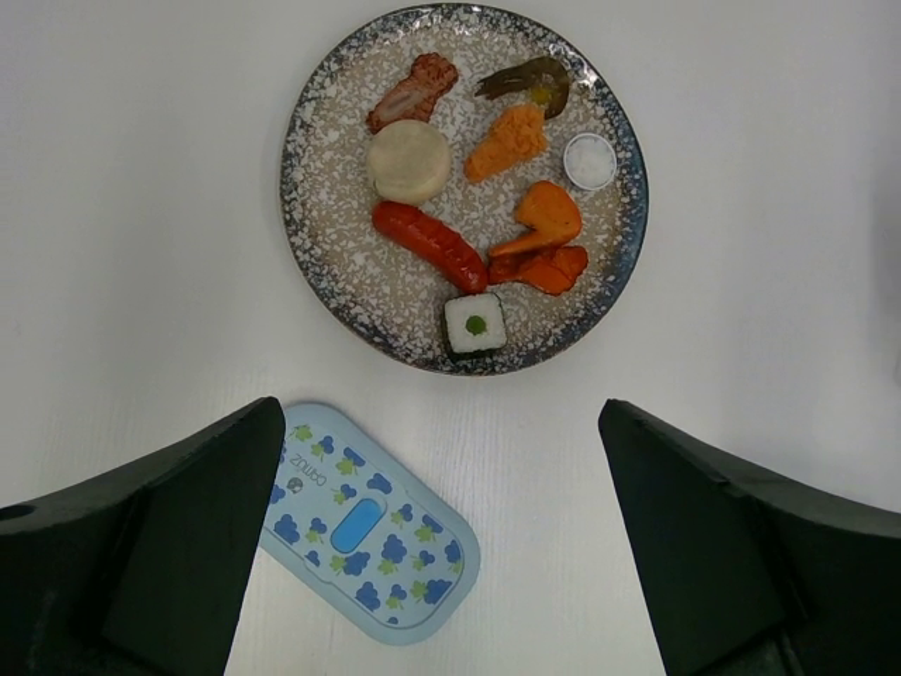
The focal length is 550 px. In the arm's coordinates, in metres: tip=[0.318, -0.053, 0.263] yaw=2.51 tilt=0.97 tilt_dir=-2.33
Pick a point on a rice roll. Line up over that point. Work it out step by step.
Rice roll: at (473, 317)
Where the gripper would land: (385, 399)
Offset right in the image ~ 0.057 m
Offset up in the image ~ 0.057 m
Image right, in the arm's axes = (cos(yaw), sin(yaw)) = (cos(2.51), sin(2.51)) = (-0.807, 0.590)
Image up, in the arm's axes = (-sin(yaw), cos(yaw)) = (-0.590, -0.807)
Move = offset right * image right + offset up * image up = 0.057 * (-0.807, 0.590) + 0.057 * (-0.590, -0.807) = (-0.080, -0.012) m
Goal = tip + move = (0.318, -0.053) + (-0.080, -0.012) = (0.238, -0.065) m
Length of the move = sqrt((-0.080)**2 + (-0.012)**2) = 0.081 m
Lined up before moving (within 0.02 m)? 0.081 >= 0.02, so no
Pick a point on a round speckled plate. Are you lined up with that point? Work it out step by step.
Round speckled plate: at (373, 285)
Where the gripper would land: (385, 399)
Offset right in the image ~ -0.011 m
Offset up in the image ~ 0.081 m
Image right, in the arm's axes = (cos(yaw), sin(yaw)) = (cos(2.51), sin(2.51)) = (-0.807, 0.590)
Image up, in the arm's axes = (-sin(yaw), cos(yaw)) = (-0.590, -0.807)
Move = offset right * image right + offset up * image up = -0.011 * (-0.807, 0.590) + 0.081 * (-0.590, -0.807) = (-0.039, -0.072) m
Goal = tip + move = (0.318, -0.053) + (-0.039, -0.072) = (0.279, -0.125) m
Length of the move = sqrt((-0.039)**2 + (-0.072)**2) = 0.082 m
Lined up (within 0.02 m)? 0.082 >= 0.02, so no
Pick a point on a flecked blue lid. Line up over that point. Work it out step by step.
Flecked blue lid: at (352, 524)
Where the gripper would land: (385, 399)
Offset right in the image ~ -0.021 m
Offset up in the image ~ -0.086 m
Image right, in the arm's axes = (cos(yaw), sin(yaw)) = (cos(2.51), sin(2.51)) = (-0.807, 0.590)
Image up, in the arm's axes = (-sin(yaw), cos(yaw)) = (-0.590, -0.807)
Move = offset right * image right + offset up * image up = -0.021 * (-0.807, 0.590) + (-0.086) * (-0.590, -0.807) = (0.068, 0.057) m
Goal = tip + move = (0.318, -0.053) + (0.068, 0.057) = (0.386, 0.004) m
Length of the move = sqrt(0.068**2 + 0.057**2) = 0.089 m
Lined up before moving (within 0.02 m)? 0.089 >= 0.02, so no
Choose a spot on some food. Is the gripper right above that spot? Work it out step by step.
Food: at (414, 97)
Where the gripper would land: (385, 399)
Offset right in the image ~ 0.014 m
Offset up in the image ~ 0.217 m
Image right, in the arm's axes = (cos(yaw), sin(yaw)) = (cos(2.51), sin(2.51)) = (-0.807, 0.590)
Image up, in the arm's axes = (-sin(yaw), cos(yaw)) = (-0.590, -0.807)
Move = offset right * image right + offset up * image up = 0.014 * (-0.807, 0.590) + 0.217 * (-0.590, -0.807) = (-0.139, -0.167) m
Goal = tip + move = (0.318, -0.053) + (-0.139, -0.167) = (0.179, -0.220) m
Length of the move = sqrt((-0.139)**2 + (-0.167)**2) = 0.217 m
Lined up (within 0.02 m)? 0.217 >= 0.02, so no
